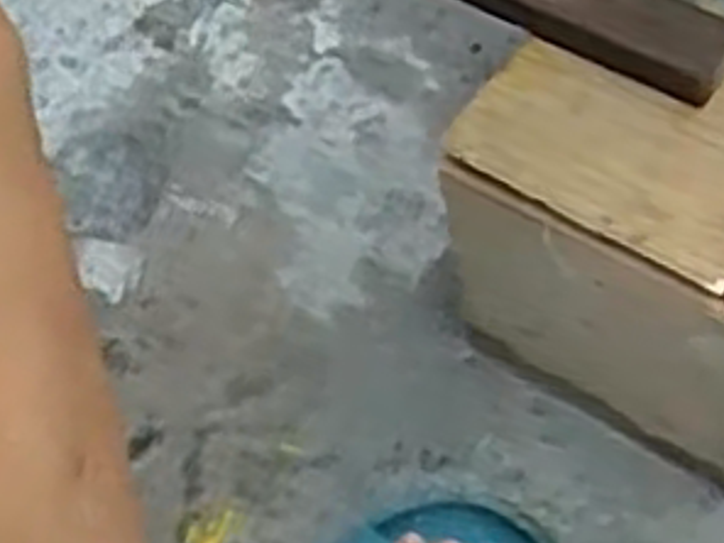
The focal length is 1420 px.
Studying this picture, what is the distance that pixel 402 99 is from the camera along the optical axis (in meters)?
0.919

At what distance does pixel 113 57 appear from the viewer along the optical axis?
96.3 cm

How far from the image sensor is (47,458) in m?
0.509

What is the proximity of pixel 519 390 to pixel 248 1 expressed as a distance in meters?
0.347

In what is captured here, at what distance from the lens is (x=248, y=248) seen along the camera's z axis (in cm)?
87.2

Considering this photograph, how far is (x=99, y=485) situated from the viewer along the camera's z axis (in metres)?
0.530

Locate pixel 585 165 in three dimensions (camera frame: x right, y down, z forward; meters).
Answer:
(0.100, -0.048, 0.636)

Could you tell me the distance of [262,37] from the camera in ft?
3.136

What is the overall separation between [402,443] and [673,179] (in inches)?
9.38

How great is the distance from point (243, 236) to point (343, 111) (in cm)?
10.3

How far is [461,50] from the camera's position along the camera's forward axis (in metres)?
0.926

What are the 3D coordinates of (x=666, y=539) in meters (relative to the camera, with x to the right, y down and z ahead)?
(0.158, 0.140, 0.733)

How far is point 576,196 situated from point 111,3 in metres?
0.462

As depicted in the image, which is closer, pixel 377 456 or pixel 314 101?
pixel 377 456

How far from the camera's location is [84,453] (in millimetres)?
520

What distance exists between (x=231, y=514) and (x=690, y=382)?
10.25 inches

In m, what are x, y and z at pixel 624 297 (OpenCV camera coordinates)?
(0.119, 0.012, 0.642)

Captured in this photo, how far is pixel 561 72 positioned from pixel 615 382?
164mm

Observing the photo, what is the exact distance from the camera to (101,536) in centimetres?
53.6
